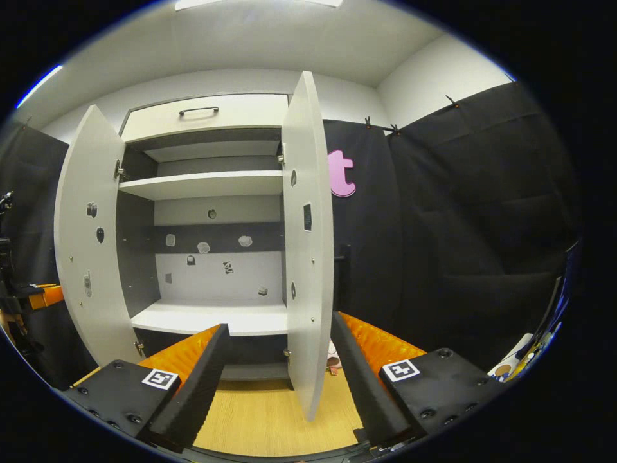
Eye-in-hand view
As the crow flies, the shoe cabinet at pixel x=209, y=193 to the drawer at pixel x=206, y=116 is 4.6 inches.
The camera sees the drawer at pixel x=206, y=116 at a depth of 6.6 inches.
The z-distance from the camera to pixel x=176, y=306 is 8.9 inches.
Comparing how far pixel x=235, y=272 and pixel x=371, y=147 are from the camera, the farther is pixel x=371, y=147.
Looking through the camera, the shoe cabinet at pixel x=209, y=193 is about 9.7 inches away.
Between pixel x=308, y=215 and pixel x=276, y=164, the object deeper in the scene is pixel x=276, y=164.
Pixel x=375, y=204 appears at a camera distance of 17.1 inches.
